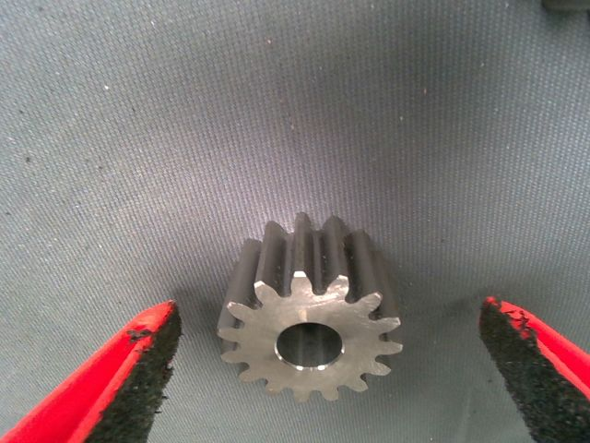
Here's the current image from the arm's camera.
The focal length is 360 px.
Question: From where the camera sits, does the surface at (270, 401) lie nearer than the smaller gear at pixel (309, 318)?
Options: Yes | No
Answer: No

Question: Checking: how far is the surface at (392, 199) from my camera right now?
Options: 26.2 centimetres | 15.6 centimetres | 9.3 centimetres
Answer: 9.3 centimetres

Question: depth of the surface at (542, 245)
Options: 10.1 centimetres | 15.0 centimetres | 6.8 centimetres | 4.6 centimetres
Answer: 10.1 centimetres

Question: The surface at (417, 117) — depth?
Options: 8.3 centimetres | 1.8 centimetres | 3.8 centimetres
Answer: 8.3 centimetres

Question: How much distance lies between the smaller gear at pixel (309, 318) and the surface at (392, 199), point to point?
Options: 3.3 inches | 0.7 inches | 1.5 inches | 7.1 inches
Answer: 1.5 inches

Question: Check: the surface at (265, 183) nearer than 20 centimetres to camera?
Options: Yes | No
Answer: Yes

